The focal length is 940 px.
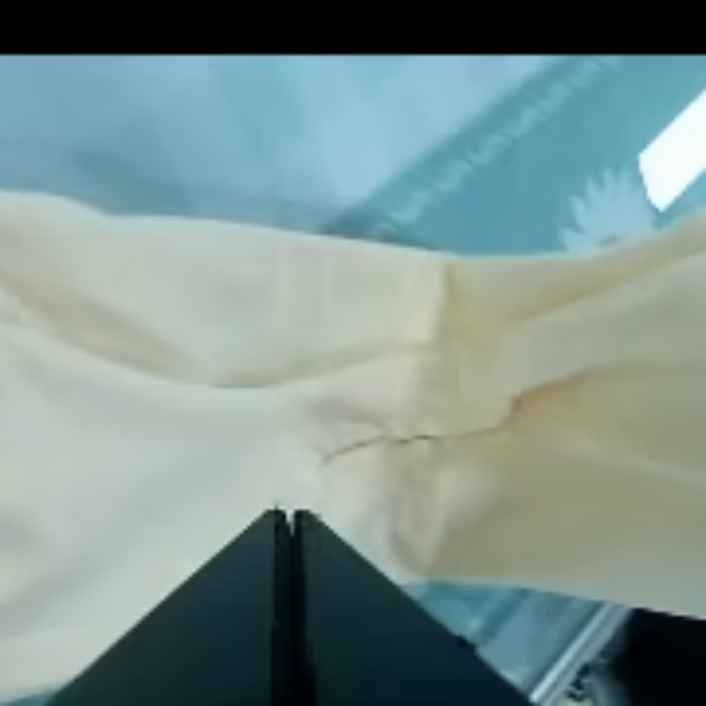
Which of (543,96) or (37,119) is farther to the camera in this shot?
(543,96)

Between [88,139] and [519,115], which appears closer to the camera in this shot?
[88,139]

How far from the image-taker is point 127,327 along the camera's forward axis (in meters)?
0.359

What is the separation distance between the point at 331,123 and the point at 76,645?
253 mm

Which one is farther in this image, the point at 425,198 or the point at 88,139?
the point at 425,198

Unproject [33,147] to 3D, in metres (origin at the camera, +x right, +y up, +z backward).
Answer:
(-0.116, 0.075, -0.340)

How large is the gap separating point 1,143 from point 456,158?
245 millimetres

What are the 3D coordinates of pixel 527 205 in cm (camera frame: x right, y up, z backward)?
(9.8, 8.3, -54.2)

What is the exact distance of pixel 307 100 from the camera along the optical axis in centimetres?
42.7

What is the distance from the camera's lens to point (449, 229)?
19.63 inches

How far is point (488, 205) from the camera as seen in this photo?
0.518 meters

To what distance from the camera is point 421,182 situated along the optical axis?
481 mm

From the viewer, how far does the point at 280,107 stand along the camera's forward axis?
0.417m

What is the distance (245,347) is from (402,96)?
157mm

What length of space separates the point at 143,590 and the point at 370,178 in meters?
0.219

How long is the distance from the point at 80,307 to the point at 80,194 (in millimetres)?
45

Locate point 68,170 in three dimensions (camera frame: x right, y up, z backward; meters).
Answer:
(-0.106, 0.068, -0.351)

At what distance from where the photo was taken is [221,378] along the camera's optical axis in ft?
1.289

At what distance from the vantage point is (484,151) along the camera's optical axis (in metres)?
0.513

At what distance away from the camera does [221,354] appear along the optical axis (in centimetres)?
39.1

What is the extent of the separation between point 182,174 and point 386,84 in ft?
0.413
